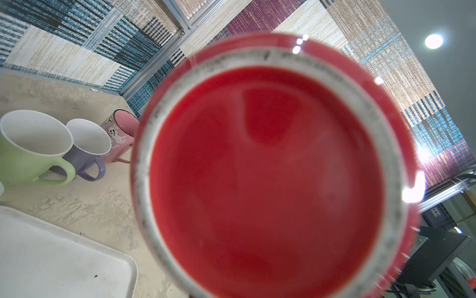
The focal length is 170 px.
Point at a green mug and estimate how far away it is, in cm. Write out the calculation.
Location: (35, 138)
Opposite edges: (34, 111), (37, 184)
Span in the image = √((37 - 34)² + (184 - 111)²) = 73 px
Actual span ≈ 12.2 cm
Depth = focal length × actual span / span in the image = 170 × 12.2 / 73 = 28.4 cm
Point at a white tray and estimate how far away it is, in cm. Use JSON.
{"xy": [52, 262], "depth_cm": 26.4}
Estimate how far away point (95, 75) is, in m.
0.580
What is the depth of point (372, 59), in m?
0.576
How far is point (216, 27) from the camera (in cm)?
66.1
